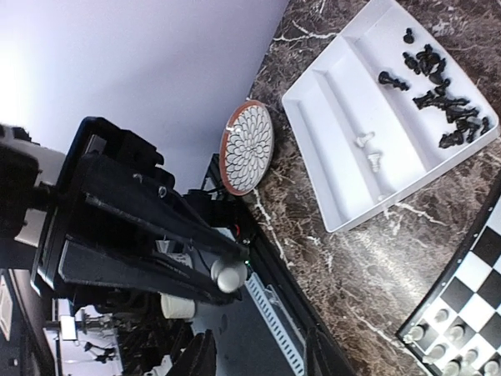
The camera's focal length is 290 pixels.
<question>Say the depth of the board seen at column 484, row 288.</question>
<answer>22.1cm</answer>
<question>Say whether the white divided tray seen at column 338, row 103 is less than 60cm from the pincer tips.</question>
<answer>yep</answer>
<question>left or right to line up w/ the board seen at column 484, row 288?</question>
<answer>right</answer>
<question>Figure out the distance from the fingertips to the white pawn seen at column 451, row 371.</question>
<answer>28.1cm</answer>
